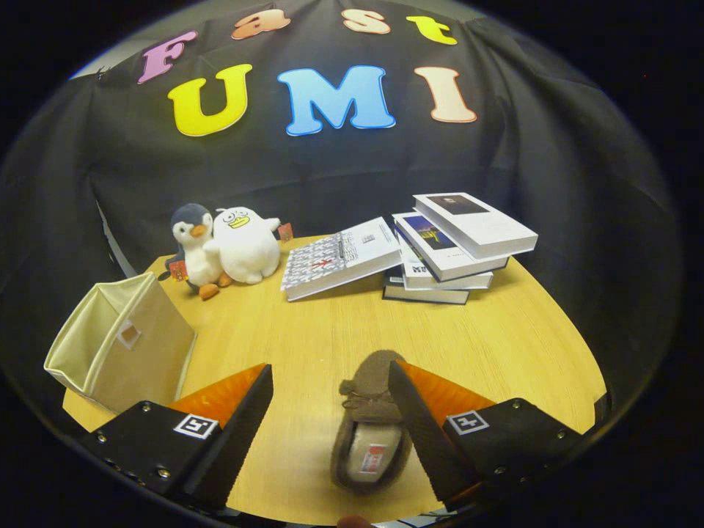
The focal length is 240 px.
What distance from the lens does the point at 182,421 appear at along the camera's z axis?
0.054 m

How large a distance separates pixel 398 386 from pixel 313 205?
76.3cm

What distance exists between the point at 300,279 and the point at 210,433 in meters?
0.403

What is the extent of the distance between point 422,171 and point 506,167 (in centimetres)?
31.9

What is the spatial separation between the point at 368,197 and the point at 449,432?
815mm

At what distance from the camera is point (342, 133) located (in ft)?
2.198

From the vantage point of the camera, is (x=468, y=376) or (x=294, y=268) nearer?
(x=468, y=376)

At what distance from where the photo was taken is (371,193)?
0.797 metres

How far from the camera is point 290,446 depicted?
21.6cm

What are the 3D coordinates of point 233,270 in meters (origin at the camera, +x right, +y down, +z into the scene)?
(-0.267, 0.016, 0.499)

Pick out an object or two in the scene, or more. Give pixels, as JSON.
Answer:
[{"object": "brown suede moccasin", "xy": [367, 433]}]

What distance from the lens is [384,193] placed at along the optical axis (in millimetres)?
799

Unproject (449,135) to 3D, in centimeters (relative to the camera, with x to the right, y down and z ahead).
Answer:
(34.7, -51.0, 67.2)

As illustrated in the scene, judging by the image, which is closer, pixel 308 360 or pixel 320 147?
pixel 308 360

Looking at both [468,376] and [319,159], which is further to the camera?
[319,159]

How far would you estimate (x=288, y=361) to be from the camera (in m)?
0.343

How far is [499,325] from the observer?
1.166 ft

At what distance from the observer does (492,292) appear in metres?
0.427
